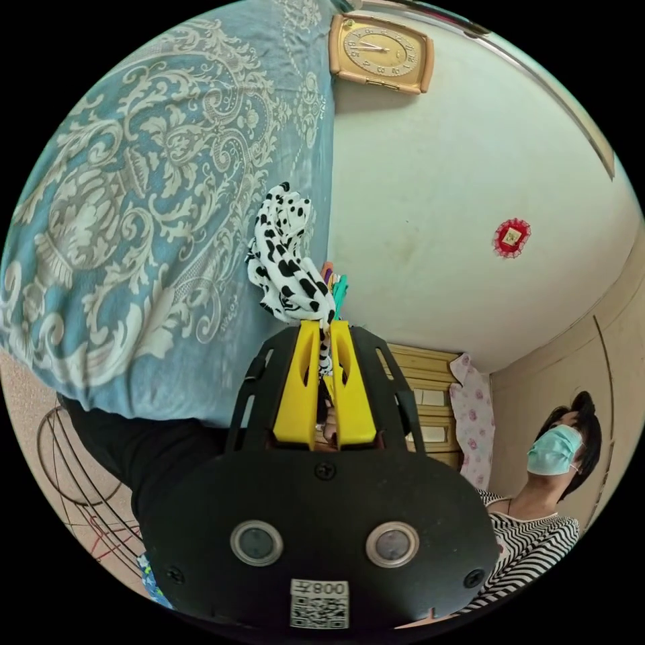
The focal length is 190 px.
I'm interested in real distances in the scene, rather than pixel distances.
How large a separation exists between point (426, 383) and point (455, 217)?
1.885 meters

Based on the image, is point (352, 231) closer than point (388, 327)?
Yes

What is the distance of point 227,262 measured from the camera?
0.950 ft

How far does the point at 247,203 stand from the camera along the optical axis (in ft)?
0.977

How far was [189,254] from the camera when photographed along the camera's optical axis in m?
0.201

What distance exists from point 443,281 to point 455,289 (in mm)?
170

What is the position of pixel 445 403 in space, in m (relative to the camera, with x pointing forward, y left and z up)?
(1.986, -1.500, -0.915)

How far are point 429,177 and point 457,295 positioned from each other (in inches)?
43.05

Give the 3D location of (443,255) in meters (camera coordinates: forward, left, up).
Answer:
(1.199, -0.886, 0.557)

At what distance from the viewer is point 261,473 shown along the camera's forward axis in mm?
46

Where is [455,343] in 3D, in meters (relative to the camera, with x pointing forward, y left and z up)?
(2.119, -1.688, -0.176)

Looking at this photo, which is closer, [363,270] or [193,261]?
[193,261]

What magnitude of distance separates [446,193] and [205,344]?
1353 millimetres

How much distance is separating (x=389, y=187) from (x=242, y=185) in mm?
1008

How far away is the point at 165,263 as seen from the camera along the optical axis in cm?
16.1

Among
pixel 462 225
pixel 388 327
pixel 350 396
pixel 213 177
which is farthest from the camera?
pixel 388 327

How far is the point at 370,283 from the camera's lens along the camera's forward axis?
1635mm

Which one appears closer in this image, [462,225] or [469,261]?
[462,225]

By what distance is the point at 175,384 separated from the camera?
0.671 feet

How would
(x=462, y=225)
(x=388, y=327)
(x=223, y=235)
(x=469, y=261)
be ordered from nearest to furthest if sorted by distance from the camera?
(x=223, y=235) → (x=462, y=225) → (x=469, y=261) → (x=388, y=327)

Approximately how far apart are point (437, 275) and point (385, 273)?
1.451ft

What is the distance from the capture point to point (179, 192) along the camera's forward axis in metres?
0.146

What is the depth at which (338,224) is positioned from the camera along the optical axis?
119.6cm
